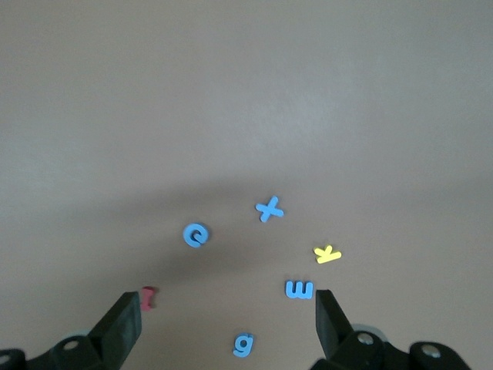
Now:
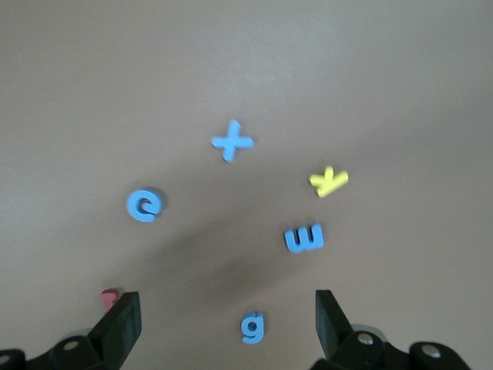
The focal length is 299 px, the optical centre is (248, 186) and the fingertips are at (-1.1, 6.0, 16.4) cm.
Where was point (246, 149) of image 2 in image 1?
[277, 217]
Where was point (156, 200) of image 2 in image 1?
[205, 234]
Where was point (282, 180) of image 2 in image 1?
[295, 245]
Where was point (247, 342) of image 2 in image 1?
[236, 355]
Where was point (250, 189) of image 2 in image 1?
[272, 244]
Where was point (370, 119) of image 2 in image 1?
[365, 219]
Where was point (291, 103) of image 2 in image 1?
[316, 195]
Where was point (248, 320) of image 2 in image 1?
[242, 338]
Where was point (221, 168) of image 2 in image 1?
[256, 225]
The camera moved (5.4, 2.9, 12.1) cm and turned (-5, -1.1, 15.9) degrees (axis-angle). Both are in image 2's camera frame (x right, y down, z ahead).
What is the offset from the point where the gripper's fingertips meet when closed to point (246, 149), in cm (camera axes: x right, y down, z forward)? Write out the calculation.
Same point in image 1: (277, 217)
Lens distortion: small
Corrected for the turn = (277, 217) rotated by (5, 1.1, -15.9) degrees = (286, 181)
Disparity in x = 286 - 246 = 40 px
Pixels from centre = 286 - 248 = 38 px
Depth = (focal length · move right - pixels from centre · move ahead) / disparity = (299 · 5.4 - 38 · 12.1) / 40 = (1614.6 - 459.8) / 40 = 1154.8 / 40 = 28.9 cm
Right of the camera = (x - centre x) · depth / focal length = (246 - 248) · 28.9 / 299 = -0.2 cm
Down from the camera = (y - centre y) · depth / focal length = (149 - 186) · 28.9 / 299 = -3.6 cm
Offset = (right, down, depth) - fingertips = (-0.2, -3.6, 28.9) - (-1.1, 6.0, 16.4) = (0.9, -9.6, 12.5) cm
Between the fingers? no
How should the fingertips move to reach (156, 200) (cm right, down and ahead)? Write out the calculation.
Same point in image 1: (205, 234)
Lens distortion: small
Corrected for the turn = (205, 234) rotated by (5, 1.1, -15.9) degrees = (222, 217)
Disparity in x = 222 - 156 = 66 px
Pixels from centre = 222 - 248 = -26 px
Depth = (focal length · move right - pixels from centre · move ahead) / disparity = (299 · 5.4 - (-26) · 12.1) / 66 = (1614.6 - (-314.6)) / 66 = 1929.2 / 66 = 29.2 cm
Right of the camera = (x - centre x) · depth / focal length = (156 - 248) · 29.2 / 299 = -9.0 cm
Down from the camera = (y - centre y) · depth / focal length = (200 - 186) · 29.2 / 299 = 1.4 cm
Offset = (right, down, depth) - fingertips = (-9.0, 1.4, 29.2) - (-1.1, 6.0, 16.4) = (-7.9, -4.6, 12.8) cm
Between the fingers? no
